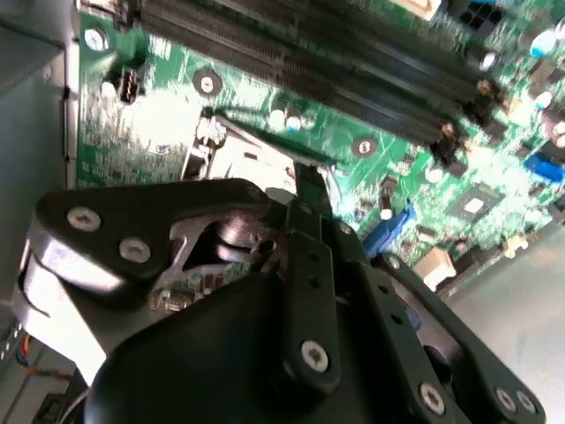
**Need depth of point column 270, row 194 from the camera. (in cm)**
12.9 cm

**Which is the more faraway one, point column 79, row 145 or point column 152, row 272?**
point column 79, row 145

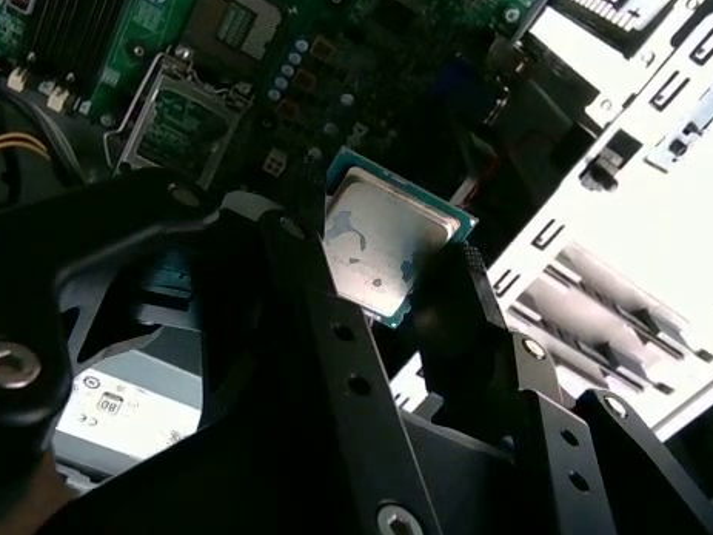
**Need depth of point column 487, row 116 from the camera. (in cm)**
30.5 cm

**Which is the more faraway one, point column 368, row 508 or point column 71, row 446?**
point column 71, row 446

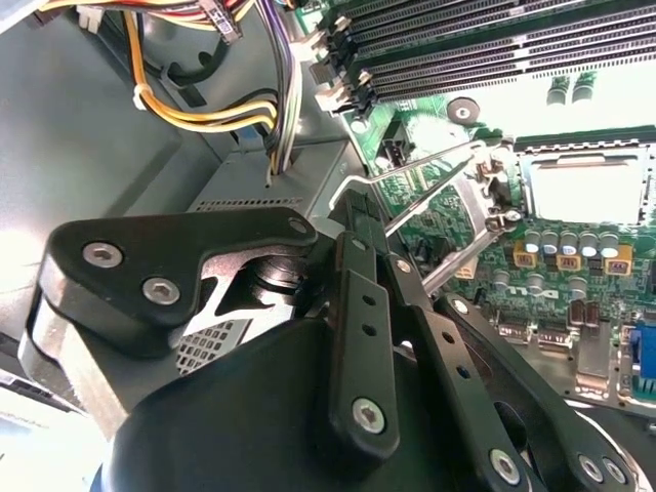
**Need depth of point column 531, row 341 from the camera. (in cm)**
25.1 cm

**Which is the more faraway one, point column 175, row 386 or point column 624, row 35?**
point column 624, row 35

